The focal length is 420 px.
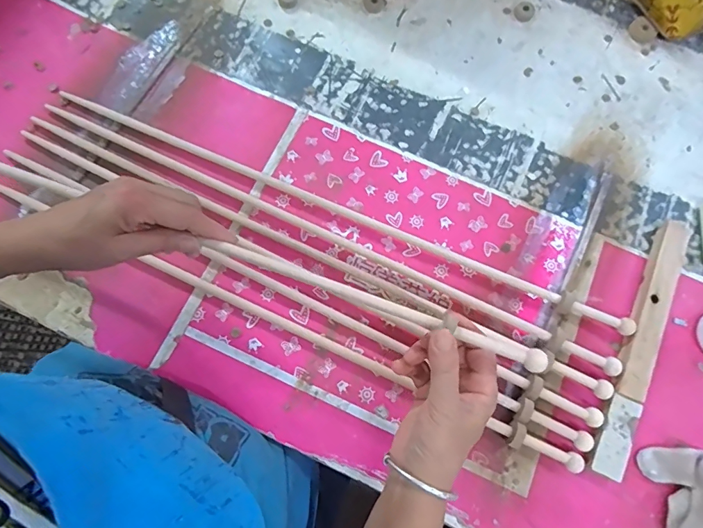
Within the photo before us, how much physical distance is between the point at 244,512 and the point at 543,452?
297 millimetres

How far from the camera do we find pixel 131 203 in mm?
322

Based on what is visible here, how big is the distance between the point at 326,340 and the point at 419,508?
0.183 metres

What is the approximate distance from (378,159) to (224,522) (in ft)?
1.290

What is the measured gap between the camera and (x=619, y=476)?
1.349ft

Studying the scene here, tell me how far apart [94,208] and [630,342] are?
525 millimetres

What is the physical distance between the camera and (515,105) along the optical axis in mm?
533

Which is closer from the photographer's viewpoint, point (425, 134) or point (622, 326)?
point (622, 326)

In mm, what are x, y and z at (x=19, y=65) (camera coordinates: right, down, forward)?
(-402, -240, 507)

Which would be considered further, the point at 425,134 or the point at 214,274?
the point at 425,134

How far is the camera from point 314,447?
0.423m

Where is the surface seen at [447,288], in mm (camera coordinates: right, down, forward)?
(108, 28, 468)

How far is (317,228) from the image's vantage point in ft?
1.578

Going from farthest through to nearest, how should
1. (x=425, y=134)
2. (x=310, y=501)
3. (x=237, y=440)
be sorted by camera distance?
(x=425, y=134) → (x=310, y=501) → (x=237, y=440)

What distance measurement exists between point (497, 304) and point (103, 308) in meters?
0.427

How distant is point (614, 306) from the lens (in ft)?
1.533

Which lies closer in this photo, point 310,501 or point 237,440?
point 237,440

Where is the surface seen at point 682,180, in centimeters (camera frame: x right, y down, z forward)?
(40.5, -10.2, 51.2)

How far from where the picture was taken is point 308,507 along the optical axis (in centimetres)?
42.7

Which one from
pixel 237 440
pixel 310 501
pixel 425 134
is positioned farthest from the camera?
pixel 425 134

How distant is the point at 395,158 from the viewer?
50.8 centimetres

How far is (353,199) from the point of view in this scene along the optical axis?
0.493m

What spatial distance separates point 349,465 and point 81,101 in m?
0.517
